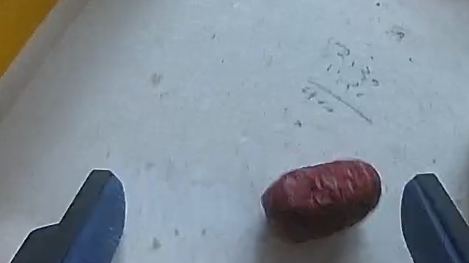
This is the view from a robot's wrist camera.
After spinning the image a full circle, would the red date lie left or right of centre? Answer in JSON. Answer: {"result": "right"}
Which side should I shove the red date from, left or right, so it slides out of the frame across the more distant side edge? Answer in JSON. Answer: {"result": "right"}
